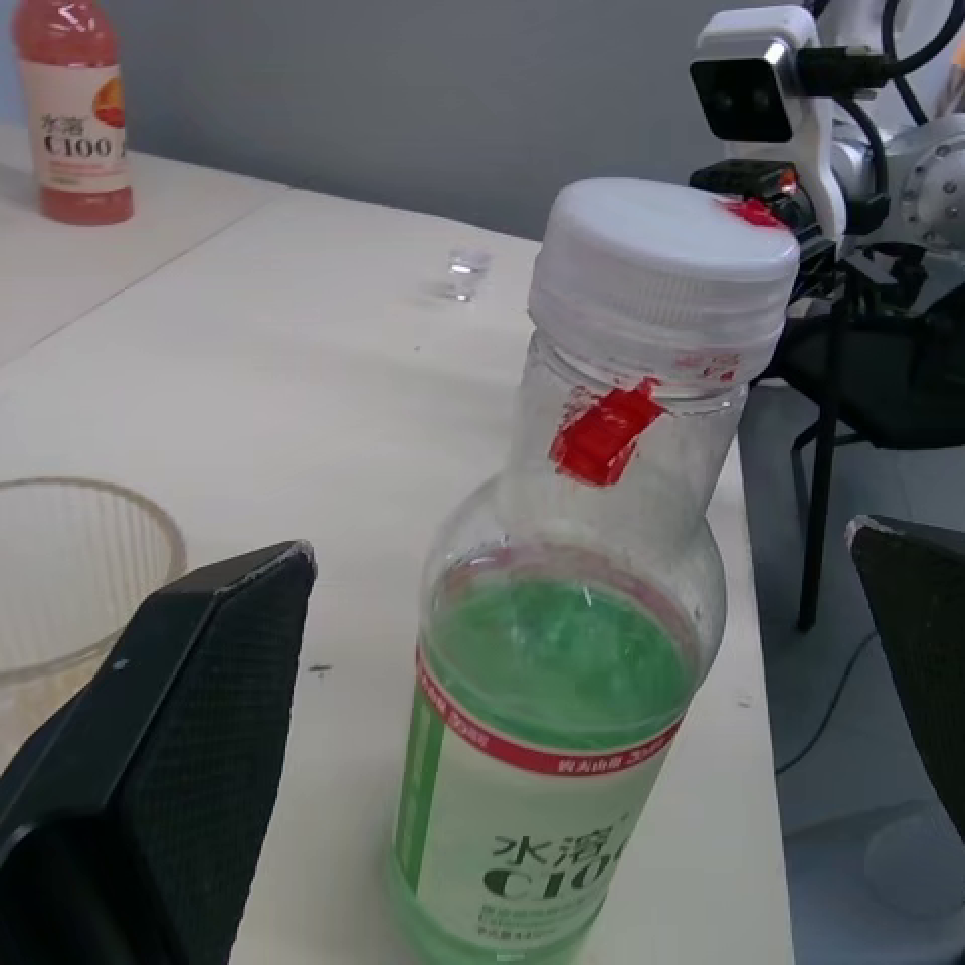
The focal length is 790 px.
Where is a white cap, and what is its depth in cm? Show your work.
Location: (660, 280)
Endpoints: (541, 250), (785, 311)
Apparent span = √((785 − 541)² + (311 − 250)²) = 252 px
Real span ≈ 3.9 cm
Depth = focal length × real span / apparent span = 790 × 3.9 / 252 = 12.2 cm
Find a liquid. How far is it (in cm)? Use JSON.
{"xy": [561, 664], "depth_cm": 15.0}
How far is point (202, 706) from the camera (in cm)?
6.7
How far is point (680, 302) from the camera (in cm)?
11.4
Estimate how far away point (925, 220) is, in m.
0.365
